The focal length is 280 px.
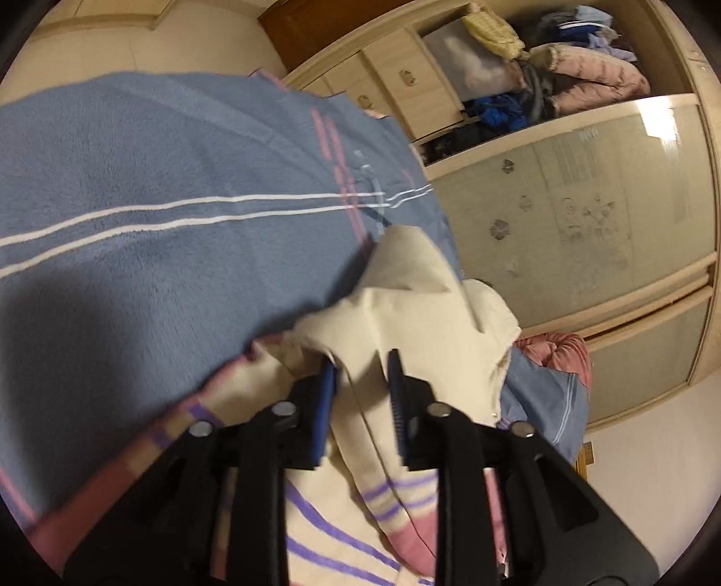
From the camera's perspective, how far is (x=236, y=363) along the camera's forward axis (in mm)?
101

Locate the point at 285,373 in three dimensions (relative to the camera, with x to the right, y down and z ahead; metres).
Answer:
(-0.033, 0.038, 0.114)

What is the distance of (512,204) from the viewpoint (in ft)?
2.83

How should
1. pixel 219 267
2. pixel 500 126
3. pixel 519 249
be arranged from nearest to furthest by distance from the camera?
pixel 219 267, pixel 500 126, pixel 519 249

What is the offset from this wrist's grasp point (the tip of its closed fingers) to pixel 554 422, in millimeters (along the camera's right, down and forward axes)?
(595, 380, 497)

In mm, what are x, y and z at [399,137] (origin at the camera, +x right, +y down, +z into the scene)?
(94, -366, 605)

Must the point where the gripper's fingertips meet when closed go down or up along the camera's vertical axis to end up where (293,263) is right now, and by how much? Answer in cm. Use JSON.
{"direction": "up", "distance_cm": 4.8}

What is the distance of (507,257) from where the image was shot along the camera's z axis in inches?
37.91

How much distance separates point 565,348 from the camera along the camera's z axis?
860mm

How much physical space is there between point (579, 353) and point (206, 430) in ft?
3.92

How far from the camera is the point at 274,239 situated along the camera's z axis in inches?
5.71

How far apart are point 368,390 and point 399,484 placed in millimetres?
54

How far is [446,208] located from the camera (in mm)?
956

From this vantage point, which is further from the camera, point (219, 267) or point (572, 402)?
point (572, 402)

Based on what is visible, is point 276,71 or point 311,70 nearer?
point 311,70

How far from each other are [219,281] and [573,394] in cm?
103.6

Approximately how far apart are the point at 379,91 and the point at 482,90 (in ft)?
1.27

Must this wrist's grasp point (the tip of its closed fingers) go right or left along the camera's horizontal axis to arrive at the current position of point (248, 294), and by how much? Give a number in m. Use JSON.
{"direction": "left", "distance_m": 0.051}

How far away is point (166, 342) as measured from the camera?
0.262ft

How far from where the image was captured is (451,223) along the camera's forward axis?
97.5 centimetres

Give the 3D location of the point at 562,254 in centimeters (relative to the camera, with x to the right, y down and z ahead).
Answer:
(78.6, -13.0, 87.1)

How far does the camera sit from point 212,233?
11.0 cm

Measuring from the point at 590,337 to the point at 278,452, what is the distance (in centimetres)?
148.6

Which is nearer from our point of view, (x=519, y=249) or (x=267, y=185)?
(x=267, y=185)

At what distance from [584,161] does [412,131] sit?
0.67 m

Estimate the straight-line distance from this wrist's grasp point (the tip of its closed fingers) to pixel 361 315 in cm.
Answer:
2.2

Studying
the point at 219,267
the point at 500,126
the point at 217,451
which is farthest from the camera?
the point at 500,126
